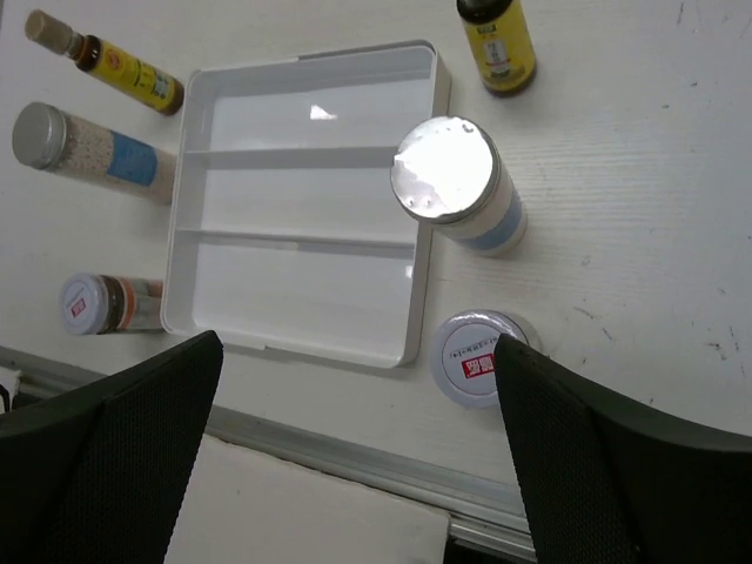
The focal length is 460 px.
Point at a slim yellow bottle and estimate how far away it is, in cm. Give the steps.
Location: (98, 58)
Opposite edges: (96, 77), (113, 45)
Size in the image = √((113 - 96)² + (77 - 45)²) = 36 px
Real size ≈ 3.7 cm
Distance = focal length · real size / size in the image = 460 · 3.7 / 36 = 47.3 cm
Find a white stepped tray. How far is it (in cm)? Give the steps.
Location: (299, 255)
Opposite edges: (286, 351), (321, 54)
Size in the image = √((321 - 286)² + (351 - 54)²) = 299 px
Real size ≈ 27.4 cm
Distance = focal length · real size / size in the image = 460 · 27.4 / 299 = 42.2 cm
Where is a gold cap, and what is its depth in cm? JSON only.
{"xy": [53, 34], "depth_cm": 41.1}
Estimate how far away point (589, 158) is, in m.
0.35
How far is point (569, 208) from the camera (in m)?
0.36
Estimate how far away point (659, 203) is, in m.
0.33
